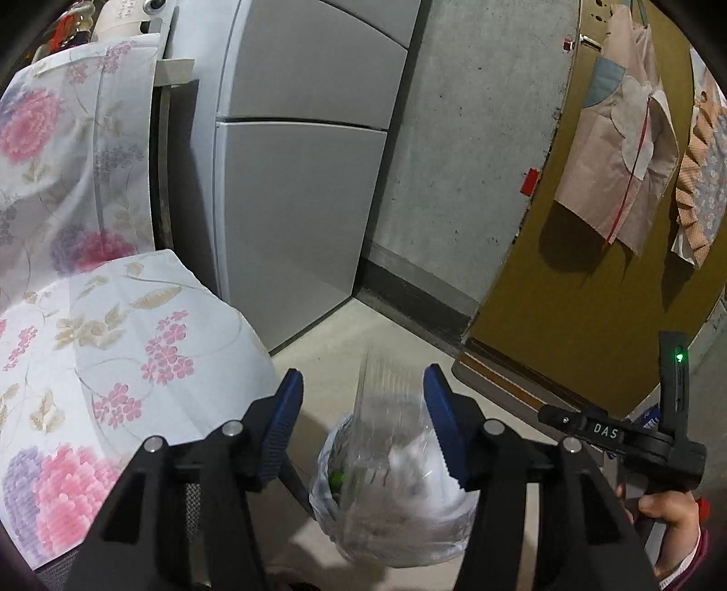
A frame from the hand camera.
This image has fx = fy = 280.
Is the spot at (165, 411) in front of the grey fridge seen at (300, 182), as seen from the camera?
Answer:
yes
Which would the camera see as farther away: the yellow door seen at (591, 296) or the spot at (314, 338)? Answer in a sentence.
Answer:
Ranking the yellow door seen at (591, 296) and the spot at (314, 338) by depth, the farther comes out as the spot at (314, 338).
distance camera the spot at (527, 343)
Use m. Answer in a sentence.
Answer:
The estimated depth of the spot at (527, 343) from the camera is 0.758 metres.
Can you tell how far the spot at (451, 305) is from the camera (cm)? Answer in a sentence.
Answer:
The estimated depth of the spot at (451, 305) from the camera is 91.8 centimetres.
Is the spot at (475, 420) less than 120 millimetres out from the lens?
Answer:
yes
